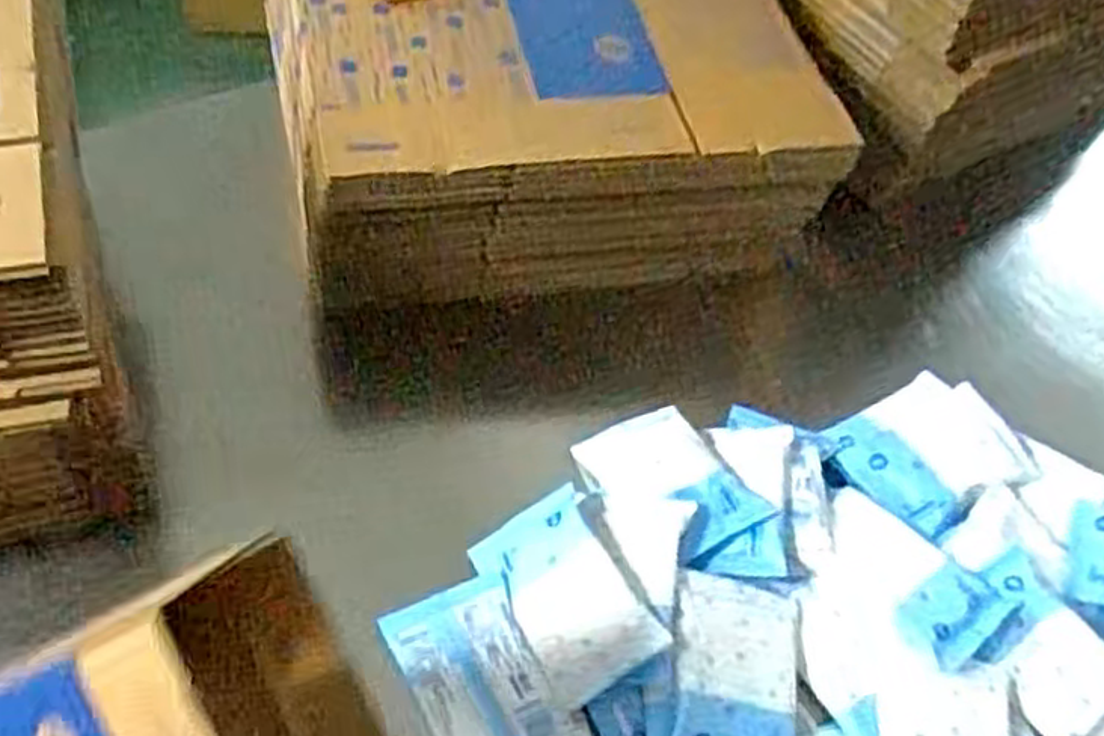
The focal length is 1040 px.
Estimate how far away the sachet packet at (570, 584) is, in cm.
68.9
